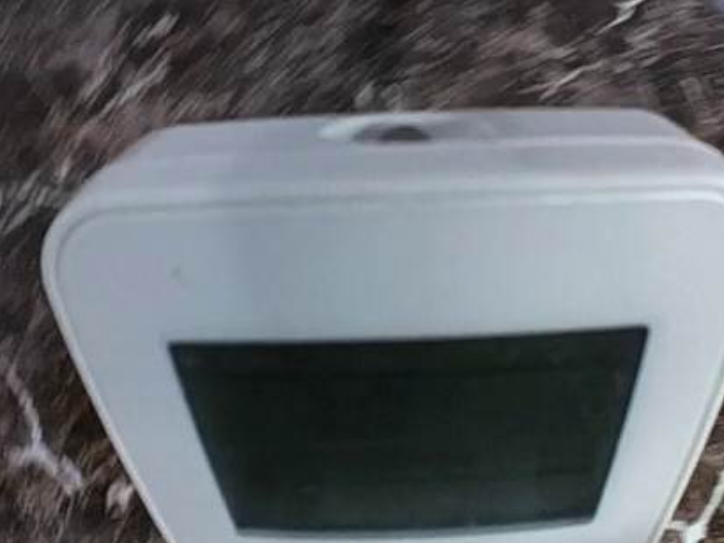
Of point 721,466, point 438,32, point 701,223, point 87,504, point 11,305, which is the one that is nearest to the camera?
point 701,223

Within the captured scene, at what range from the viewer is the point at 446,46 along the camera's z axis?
1.198 feet

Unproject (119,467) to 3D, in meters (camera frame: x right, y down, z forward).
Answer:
(-0.106, 0.086, 0.243)

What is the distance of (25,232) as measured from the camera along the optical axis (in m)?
0.270

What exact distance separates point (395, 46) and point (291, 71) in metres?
0.070

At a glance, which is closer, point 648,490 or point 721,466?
point 648,490

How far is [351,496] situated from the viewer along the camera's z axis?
0.051 m

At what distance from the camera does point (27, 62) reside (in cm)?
30.2

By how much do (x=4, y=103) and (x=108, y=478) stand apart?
20.8cm

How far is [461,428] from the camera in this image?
0.152 ft

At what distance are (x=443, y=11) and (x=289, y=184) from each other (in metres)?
0.382

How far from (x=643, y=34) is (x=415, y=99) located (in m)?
0.222

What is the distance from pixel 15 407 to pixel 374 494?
25.1 cm

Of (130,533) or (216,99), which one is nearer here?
(130,533)

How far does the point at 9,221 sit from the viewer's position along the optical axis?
270 millimetres

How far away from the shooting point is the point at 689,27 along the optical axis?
43.9 cm

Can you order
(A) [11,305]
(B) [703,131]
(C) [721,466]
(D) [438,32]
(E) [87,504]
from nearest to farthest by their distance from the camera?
(E) [87,504] < (A) [11,305] < (C) [721,466] < (D) [438,32] < (B) [703,131]

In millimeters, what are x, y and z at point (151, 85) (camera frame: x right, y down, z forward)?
(-118, -101, 312)

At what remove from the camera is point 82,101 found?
0.301 metres

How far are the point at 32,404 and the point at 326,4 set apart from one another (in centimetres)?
28.5

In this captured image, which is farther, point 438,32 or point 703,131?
point 703,131

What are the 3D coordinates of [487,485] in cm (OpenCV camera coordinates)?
(1.1, 1.9, 5.0)

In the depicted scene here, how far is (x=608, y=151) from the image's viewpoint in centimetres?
3.9
